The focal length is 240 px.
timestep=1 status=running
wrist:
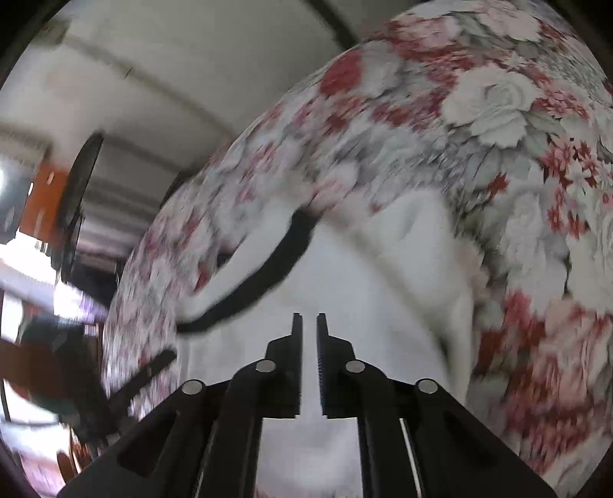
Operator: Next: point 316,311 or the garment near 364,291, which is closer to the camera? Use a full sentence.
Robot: Of point 316,311 and the garment near 364,291, the one in front from the camera's view is the garment near 364,291.
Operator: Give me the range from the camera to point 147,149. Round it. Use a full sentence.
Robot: From the look of it, point 147,149 is 0.65 m from the camera.
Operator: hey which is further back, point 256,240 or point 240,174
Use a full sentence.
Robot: Of point 256,240 and point 240,174, the more distant from the viewpoint is point 240,174.
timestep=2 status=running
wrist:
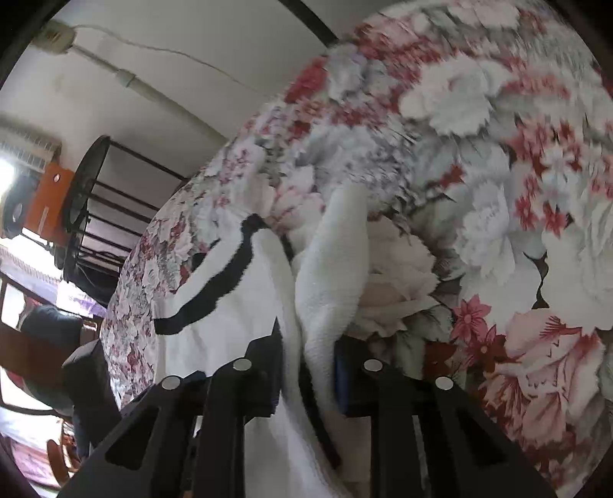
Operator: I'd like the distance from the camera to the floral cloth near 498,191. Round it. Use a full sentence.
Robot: The z-distance from the camera to the floral cloth near 498,191 is 0.09 m.
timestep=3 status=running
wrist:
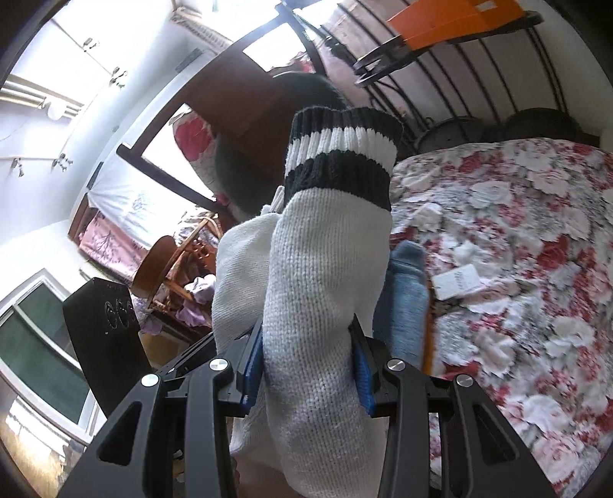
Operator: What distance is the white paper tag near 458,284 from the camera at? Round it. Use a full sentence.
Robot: Looking through the camera, the white paper tag near 458,284 is about 0.36 m away.
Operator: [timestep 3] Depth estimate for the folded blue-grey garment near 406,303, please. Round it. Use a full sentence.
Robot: The folded blue-grey garment near 406,303 lies at roughly 0.32 m from the camera.
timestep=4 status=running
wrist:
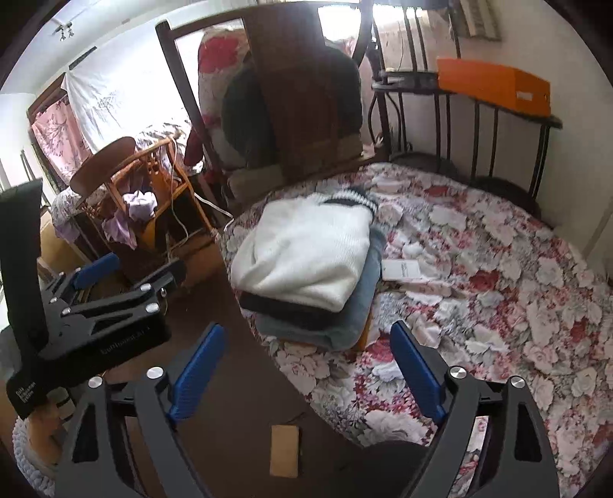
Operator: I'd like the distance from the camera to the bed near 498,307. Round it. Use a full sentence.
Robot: In this image, the depth of the bed near 498,307 is roughly 0.37 m.
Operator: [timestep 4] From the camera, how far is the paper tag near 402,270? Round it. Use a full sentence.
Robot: Seen from the camera, the paper tag near 402,270 lies at a depth of 0.47 m.
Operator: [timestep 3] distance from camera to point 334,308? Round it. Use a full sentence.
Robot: Seen from the camera, point 334,308 lies at a depth of 0.10 m.
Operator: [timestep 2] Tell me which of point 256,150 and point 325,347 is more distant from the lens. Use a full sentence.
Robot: For point 256,150 versus point 325,347, the deeper object is point 256,150.
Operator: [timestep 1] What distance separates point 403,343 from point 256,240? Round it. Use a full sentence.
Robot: The segment joining point 403,343 and point 256,240 has a length of 0.17 m.
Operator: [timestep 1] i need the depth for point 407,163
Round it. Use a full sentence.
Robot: Point 407,163 sits 0.16 m from the camera.
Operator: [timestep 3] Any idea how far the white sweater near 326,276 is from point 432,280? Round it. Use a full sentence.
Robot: As the crow flies, the white sweater near 326,276 to point 432,280 is 0.36 m.
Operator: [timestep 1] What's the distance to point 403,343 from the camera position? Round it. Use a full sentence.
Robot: In camera coordinates, point 403,343 has a depth of 0.12 m.
